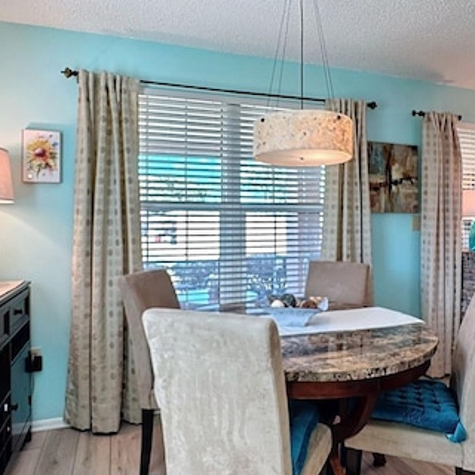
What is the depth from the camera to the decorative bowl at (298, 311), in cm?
193.9
